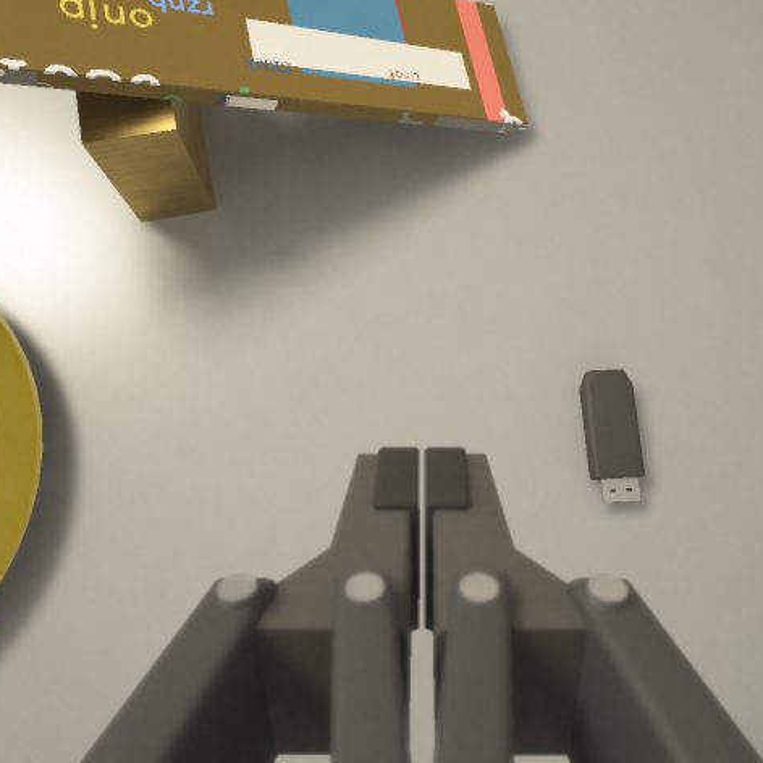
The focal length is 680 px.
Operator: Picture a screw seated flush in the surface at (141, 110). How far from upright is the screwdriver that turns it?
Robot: 0°.
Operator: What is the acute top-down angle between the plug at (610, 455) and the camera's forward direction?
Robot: 2°.
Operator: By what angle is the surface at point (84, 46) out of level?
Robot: 23°.
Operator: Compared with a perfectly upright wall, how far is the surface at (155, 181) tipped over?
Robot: 0°.
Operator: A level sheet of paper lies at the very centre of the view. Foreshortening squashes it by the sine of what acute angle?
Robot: 77°.
